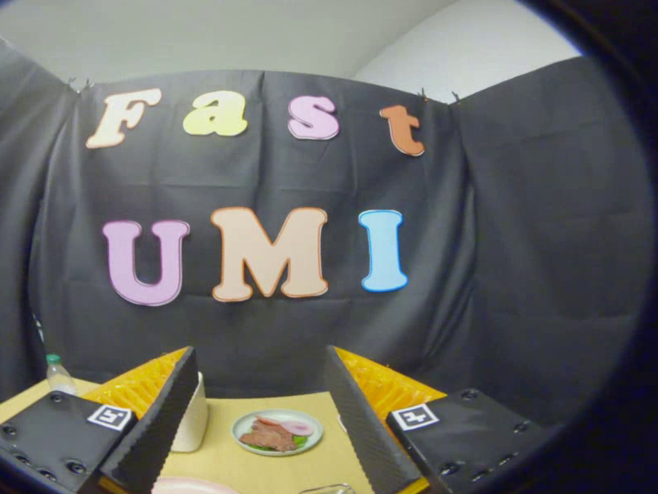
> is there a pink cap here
No.
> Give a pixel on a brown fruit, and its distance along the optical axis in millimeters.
No brown fruit in this image.
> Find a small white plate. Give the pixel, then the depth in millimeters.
<277, 431>, 438 millimetres
